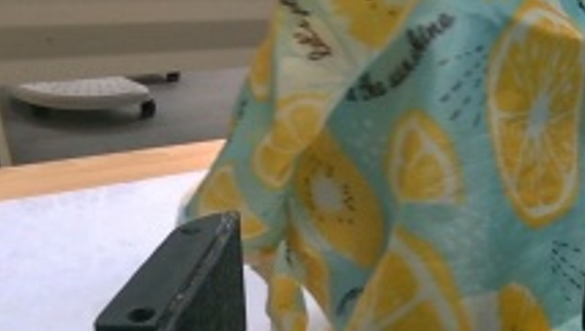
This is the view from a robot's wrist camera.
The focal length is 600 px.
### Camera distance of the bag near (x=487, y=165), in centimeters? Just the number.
11.4

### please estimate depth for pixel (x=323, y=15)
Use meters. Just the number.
0.151

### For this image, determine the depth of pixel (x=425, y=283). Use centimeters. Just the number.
10.9

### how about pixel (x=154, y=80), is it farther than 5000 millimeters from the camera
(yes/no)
no

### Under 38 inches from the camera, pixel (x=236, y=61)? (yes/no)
no

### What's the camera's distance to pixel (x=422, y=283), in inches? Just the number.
4.3

